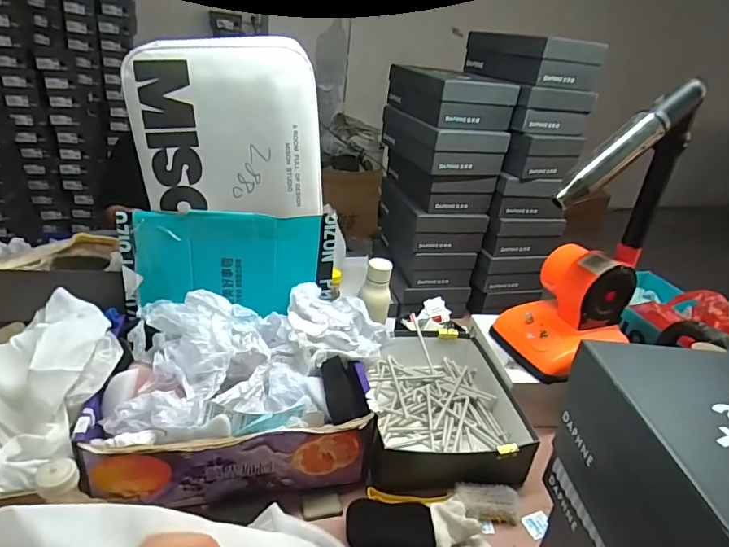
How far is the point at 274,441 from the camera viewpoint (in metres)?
0.654

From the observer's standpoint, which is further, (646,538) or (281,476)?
(281,476)

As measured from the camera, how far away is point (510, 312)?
0.939 m

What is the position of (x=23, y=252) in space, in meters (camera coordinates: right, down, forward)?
(-0.615, -0.038, 0.849)

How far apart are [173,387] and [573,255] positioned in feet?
2.336

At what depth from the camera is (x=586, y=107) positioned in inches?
40.55

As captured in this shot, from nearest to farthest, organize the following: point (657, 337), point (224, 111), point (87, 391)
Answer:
point (87, 391) < point (224, 111) < point (657, 337)

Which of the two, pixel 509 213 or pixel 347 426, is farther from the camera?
pixel 509 213

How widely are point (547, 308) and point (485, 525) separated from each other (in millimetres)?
403

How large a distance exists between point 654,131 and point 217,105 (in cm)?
66.0

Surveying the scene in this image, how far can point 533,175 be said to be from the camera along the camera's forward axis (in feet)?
3.443

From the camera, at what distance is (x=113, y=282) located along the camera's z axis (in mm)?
834

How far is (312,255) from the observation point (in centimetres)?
85.5

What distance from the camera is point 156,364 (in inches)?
26.91

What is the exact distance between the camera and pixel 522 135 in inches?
40.38

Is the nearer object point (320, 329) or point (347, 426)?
point (347, 426)

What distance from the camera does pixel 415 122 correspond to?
105.0 cm

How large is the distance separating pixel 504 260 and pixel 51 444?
3.060 ft

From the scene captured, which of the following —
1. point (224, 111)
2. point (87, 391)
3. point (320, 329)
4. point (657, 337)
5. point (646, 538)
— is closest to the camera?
point (646, 538)

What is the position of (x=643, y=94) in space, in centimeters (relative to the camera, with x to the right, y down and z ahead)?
(62.7, -40.4, 108.9)

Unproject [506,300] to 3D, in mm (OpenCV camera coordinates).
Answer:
(343, 66, 1168)

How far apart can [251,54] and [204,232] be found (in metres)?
0.290

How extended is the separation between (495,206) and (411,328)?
0.337 meters
